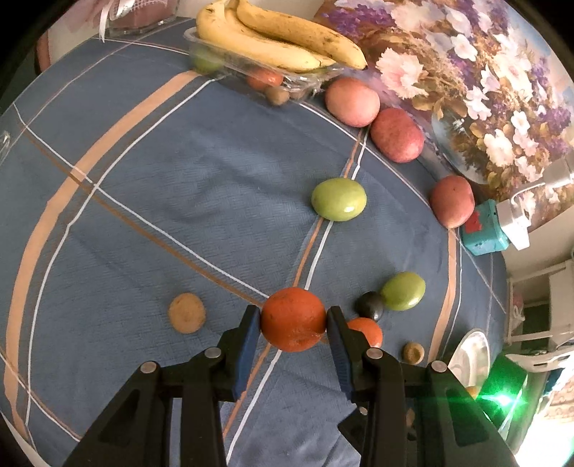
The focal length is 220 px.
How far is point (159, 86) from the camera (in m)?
0.17
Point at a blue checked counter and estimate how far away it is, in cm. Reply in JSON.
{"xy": [179, 187], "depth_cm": 15.7}
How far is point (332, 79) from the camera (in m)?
0.22
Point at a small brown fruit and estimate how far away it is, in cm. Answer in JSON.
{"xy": [187, 313], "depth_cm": 12.5}
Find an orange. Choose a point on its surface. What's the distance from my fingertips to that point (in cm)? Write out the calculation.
Where the fingertips would meet: at (289, 309), depth ≈ 13.1 cm
Orange: at (293, 319), depth ≈ 11.3 cm
Forward = object depth − fingertip depth = 11.3 − 13.1 = -1.8 cm
Right of the fingertips ≈ 0.2 cm
Down from the fingertips ≈ 0.0 cm
Straight-line distance = √(forward² + right² + down²) = √((-1.8)² + 0.2² + 0.0²) = 1.8 cm
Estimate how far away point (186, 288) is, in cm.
14.4
